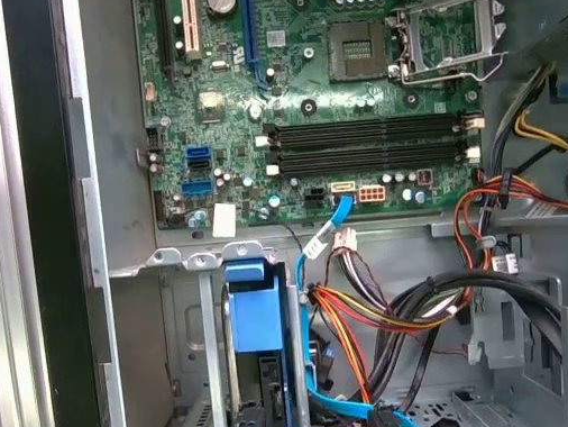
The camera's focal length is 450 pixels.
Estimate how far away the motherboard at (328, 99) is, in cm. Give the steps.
Physical size ≈ 25.1 cm
Endpoints: (144, 109), (479, 92)
Size in pixels = √((479 − 144)² + (109 − 92)²) = 335 px
Depth = focal length × physical size ÷ size in pixels = 450 × 25.1 ÷ 335 = 33.7 cm
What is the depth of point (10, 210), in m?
0.35
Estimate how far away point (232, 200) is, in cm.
33.4
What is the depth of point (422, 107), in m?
0.33
